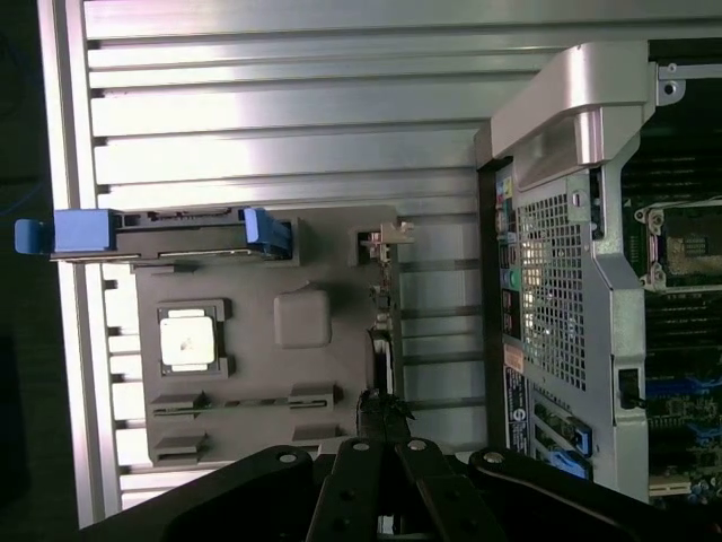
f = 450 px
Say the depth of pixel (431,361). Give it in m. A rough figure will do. In this image, the depth of pixel (431,361) is roughly 0.38 m.
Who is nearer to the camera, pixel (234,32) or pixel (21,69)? Comparing how far pixel (234,32) and pixel (21,69) are from the camera, the nearer is pixel (234,32).
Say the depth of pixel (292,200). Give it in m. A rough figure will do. From the viewpoint of this photo, pixel (292,200) is 0.38 m away.
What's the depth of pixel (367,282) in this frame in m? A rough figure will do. Relative to the camera, pixel (367,282) sits at a depth of 0.37 m.
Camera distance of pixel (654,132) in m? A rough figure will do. Judging by eye, pixel (654,132) is 0.35 m from the camera.
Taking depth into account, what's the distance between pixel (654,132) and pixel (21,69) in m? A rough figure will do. As the crow flies, pixel (654,132) to pixel (21,69) is 1.54 m.
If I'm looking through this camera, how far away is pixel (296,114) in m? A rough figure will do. The camera is separated from pixel (296,114) by 0.37 m.
